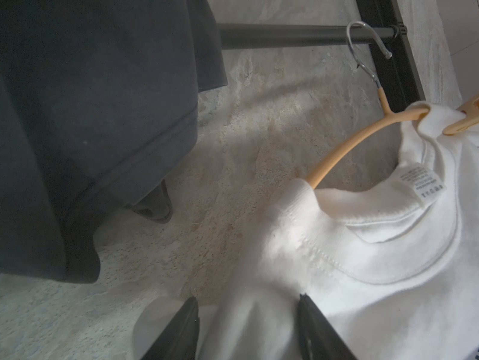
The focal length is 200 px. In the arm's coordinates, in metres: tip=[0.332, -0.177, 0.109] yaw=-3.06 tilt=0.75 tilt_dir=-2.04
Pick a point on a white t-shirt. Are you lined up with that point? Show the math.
White t-shirt: pixel (415, 270)
Going straight down, the gripper lands at: (249, 302)
Error right in the image: about 0.098 m
Error up in the image: about 0.009 m
Image right, in the arm's axes = (cos(yaw), sin(yaw)) = (cos(-3.06), sin(-3.06)) = (-0.997, -0.082)
Image up, in the arm's axes = (-sin(yaw), cos(yaw)) = (0.082, -0.997)
Move = error right * image right + error up * image up = 0.098 * (-0.997, -0.082) + 0.009 * (0.082, -0.997) = (-0.097, -0.017) m
New position = tip + move = (0.332, -0.177) + (-0.097, -0.017) = (0.235, -0.194) m
Length of the move = sqrt((-0.097)^2 + (-0.017)^2) = 0.098 m
Lined up (within 0.02 m)? 0.098 >= 0.02, so no
